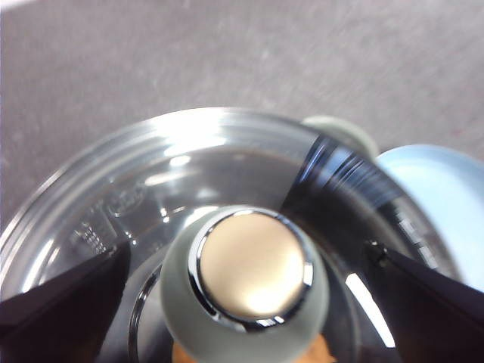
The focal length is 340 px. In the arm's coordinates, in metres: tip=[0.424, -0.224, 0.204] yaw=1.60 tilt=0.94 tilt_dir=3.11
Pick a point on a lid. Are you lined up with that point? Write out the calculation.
Lid: pixel (140, 185)
Spot straight below the gripper: (247, 251)
Gap right in the picture ≈ -0.064 m
Gap up in the picture ≈ 0.069 m
Picture right, in the arm's axes = (cos(yaw), sin(yaw)) = (cos(1.60), sin(1.60)) = (-0.029, 1.000)
Picture up, in the arm's axes = (-sin(yaw), cos(yaw)) = (-1.000, -0.029)
Move = gap right · picture right + gap up · picture up = -0.064 · (-0.029, 1.000) + 0.069 · (-1.000, -0.029) = (-0.067, -0.066) m
Goal = tip + move = (0.424, -0.224) + (-0.067, -0.066) = (0.357, -0.290) m
Length of the move = √((-0.067)² + (-0.066)²) = 0.094 m
Lined up (within 0.02 m)? 0.094 ≥ 0.02, so no
